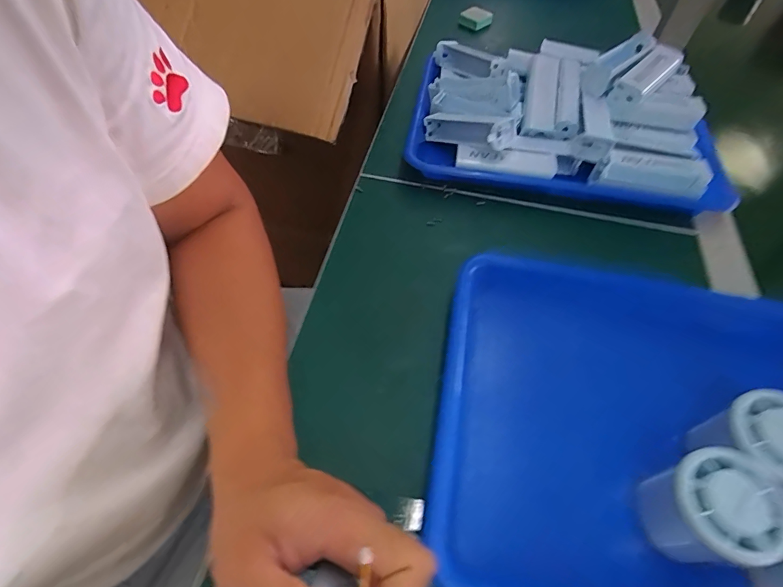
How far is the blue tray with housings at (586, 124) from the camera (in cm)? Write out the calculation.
Endpoints: (405, 155), (738, 195)
Actual size ≈ 37.7 cm
Apparent size = √((738 - 405)² + (195 - 155)²) = 335 px
Focal length ≈ 430 px
Distance = focal length · actual size / apparent size = 430 · 37.7 / 335 = 48.4 cm
